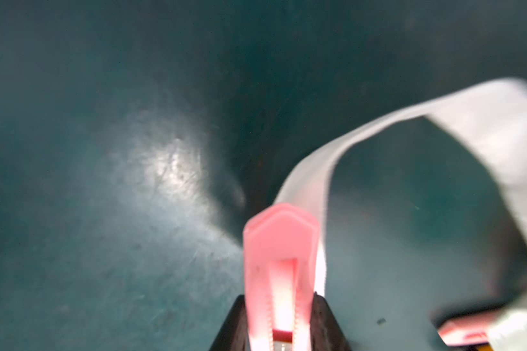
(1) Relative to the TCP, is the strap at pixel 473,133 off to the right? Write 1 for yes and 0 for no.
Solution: 1
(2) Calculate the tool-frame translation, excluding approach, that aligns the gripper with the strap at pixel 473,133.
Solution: right 8.7cm; up 6.5cm
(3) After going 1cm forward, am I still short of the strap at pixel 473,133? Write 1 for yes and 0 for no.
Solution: 1
